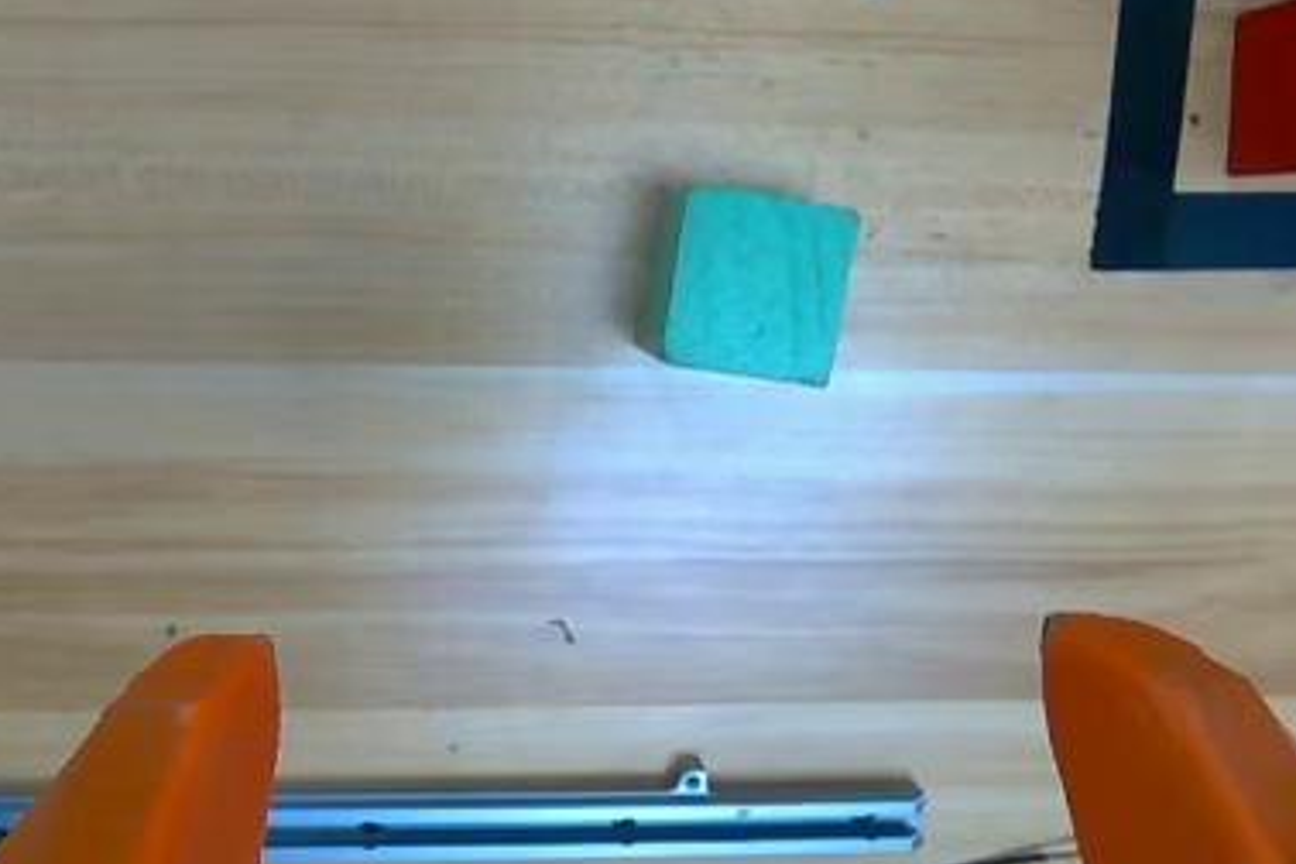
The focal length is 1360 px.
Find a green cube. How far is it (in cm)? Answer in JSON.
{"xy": [756, 265], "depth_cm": 30.4}
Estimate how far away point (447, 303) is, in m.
0.340
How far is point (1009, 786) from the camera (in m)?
0.388
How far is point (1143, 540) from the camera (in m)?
0.372
